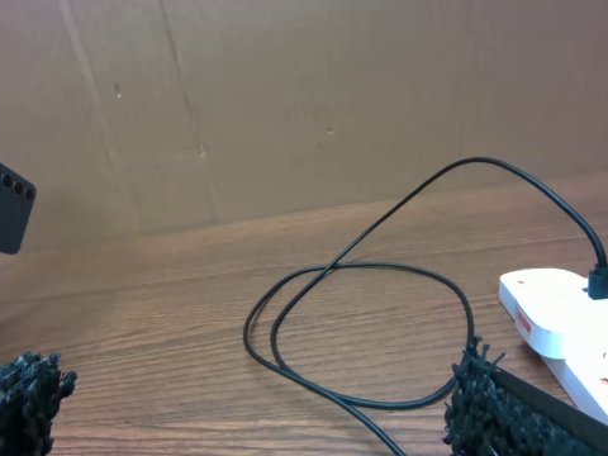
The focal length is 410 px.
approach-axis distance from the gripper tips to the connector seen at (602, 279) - 15.7 centimeters
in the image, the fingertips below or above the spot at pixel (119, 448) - Above
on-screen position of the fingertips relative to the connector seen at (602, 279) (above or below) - Below
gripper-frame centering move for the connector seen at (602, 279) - Right: 22.2 centimeters and down: 7.1 centimeters
